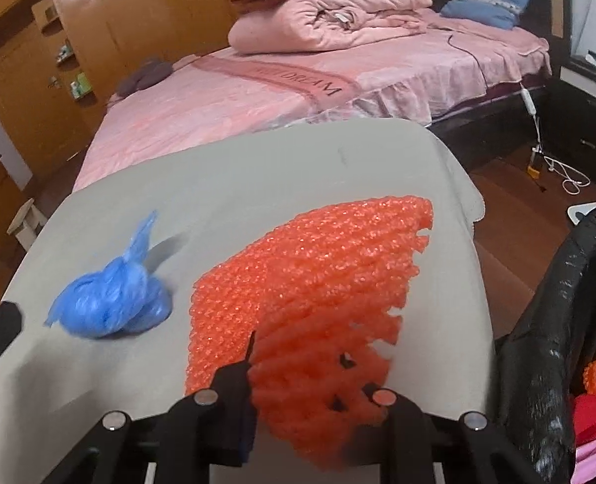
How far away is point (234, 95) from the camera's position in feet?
2.334

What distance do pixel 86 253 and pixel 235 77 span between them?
2.584 feet

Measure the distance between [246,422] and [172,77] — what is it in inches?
67.47

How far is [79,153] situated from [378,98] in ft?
11.617

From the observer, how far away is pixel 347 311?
0.089 meters

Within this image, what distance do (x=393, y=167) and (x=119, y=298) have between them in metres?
0.235

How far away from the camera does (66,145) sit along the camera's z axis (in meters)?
2.679

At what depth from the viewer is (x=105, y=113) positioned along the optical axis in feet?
8.079

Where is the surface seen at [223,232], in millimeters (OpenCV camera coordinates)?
(-60, -8, 239)

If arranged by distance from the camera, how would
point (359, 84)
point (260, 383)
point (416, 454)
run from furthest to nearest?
point (359, 84)
point (260, 383)
point (416, 454)

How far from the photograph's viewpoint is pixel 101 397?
156 mm

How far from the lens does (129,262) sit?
178 mm

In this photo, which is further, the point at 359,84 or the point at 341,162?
the point at 359,84

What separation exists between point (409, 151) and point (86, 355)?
13.05 inches

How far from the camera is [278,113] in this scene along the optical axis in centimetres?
60.4

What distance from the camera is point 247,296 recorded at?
13.7 cm

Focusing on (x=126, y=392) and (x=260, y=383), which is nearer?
(x=260, y=383)

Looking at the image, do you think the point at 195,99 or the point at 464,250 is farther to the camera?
the point at 195,99

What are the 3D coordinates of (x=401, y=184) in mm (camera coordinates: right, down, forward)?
(84, -48, 235)

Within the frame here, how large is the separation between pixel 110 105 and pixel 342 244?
1962mm

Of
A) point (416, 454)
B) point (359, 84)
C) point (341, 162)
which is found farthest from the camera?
point (359, 84)

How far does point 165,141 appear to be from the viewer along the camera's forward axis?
60.5 centimetres

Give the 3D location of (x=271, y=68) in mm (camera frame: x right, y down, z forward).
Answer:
(-82, -548, 839)
